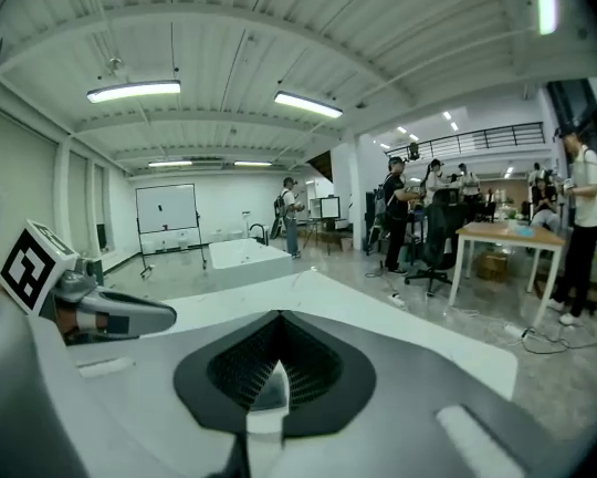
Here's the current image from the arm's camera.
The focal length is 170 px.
- Compare the depth of the surface at column 359, row 125 and the surface at column 423, row 343; which is closer to the camera? Use a full sentence.
- Of the two, the surface at column 359, row 125 and the surface at column 423, row 343, the one nearest the camera is the surface at column 423, row 343.
- Order the surface at column 360, row 168 and the whiteboard near column 165, row 218 by distance to the camera: which is closest? Use a full sentence.
- Checking the surface at column 360, row 168 against the whiteboard near column 165, row 218, the one with less depth is the whiteboard near column 165, row 218.
- Work out how far the surface at column 346, row 97 is from the whiteboard near column 165, row 218. Use a full sentence.
- The 3D distance between the surface at column 346, row 97 and the whiteboard near column 165, row 218 comes to 4.10 m.
- distance from camera to the surface at column 213, row 139? Use a full sentence.
- Measured from the camera, the surface at column 213, row 139 is 3.38 m away.
- Say which is more distant from the camera: the surface at column 346, row 97 or the surface at column 219, row 180. Use a full sentence.
- In terms of distance to the camera, between the surface at column 346, row 97 and the surface at column 219, row 180 the larger belongs to the surface at column 219, row 180.
- From this vantage point, how far off is the surface at column 189, row 89? Use a full sentence.
- In camera coordinates, the surface at column 189, row 89 has a depth of 1.57 m.
- The surface at column 423, row 343 is how far from the surface at column 359, row 125? Use a full sentence.
- The surface at column 423, row 343 lies at a distance from the surface at column 359, row 125 of about 4.07 m.
- How much distance lies between the surface at column 213, row 139 and the surface at column 219, row 180, point to point? Use a full sentence.
- The direct distance between the surface at column 213, row 139 and the surface at column 219, row 180 works out to 1.35 m.
